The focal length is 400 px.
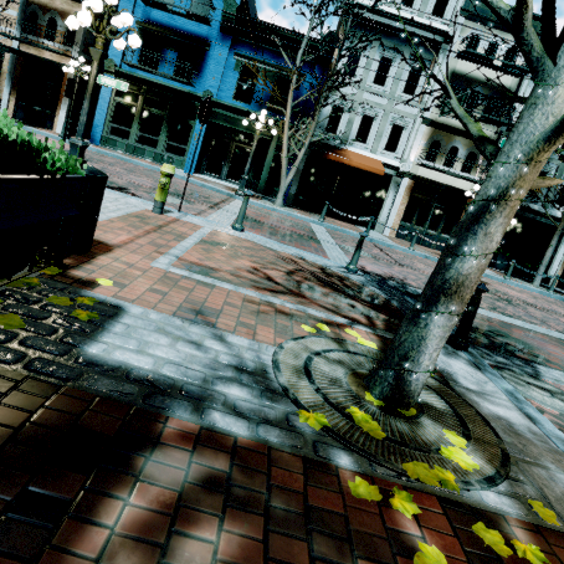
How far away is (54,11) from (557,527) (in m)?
25.1

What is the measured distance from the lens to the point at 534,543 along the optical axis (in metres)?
2.34

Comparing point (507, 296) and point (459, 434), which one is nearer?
point (459, 434)

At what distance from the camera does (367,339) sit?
4532 mm

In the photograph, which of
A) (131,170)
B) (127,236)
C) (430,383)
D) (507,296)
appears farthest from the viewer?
(131,170)

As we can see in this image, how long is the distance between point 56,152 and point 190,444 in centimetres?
205

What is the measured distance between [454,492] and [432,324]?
3.49 ft

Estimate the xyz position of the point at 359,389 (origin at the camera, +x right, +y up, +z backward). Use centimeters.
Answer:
(61, -83, -328)

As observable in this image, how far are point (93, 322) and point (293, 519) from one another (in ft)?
6.29

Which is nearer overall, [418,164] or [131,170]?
[131,170]

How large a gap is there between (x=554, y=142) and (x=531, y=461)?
89.5 inches

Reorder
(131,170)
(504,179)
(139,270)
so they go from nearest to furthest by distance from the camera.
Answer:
(504,179)
(139,270)
(131,170)

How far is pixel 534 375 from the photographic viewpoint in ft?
18.6

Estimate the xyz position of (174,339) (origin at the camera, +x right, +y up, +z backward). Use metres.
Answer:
(-0.83, -0.42, -3.09)

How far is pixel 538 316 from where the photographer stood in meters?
11.0

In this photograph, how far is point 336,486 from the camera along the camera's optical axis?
2230 millimetres

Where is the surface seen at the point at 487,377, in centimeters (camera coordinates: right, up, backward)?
(224, -101, -456)

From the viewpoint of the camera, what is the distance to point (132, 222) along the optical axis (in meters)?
6.27

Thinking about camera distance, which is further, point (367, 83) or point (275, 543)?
point (367, 83)

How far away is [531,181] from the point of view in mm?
2826

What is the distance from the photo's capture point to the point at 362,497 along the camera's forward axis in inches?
85.0

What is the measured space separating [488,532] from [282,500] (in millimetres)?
1107

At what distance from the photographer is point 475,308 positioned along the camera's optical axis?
16.7 ft
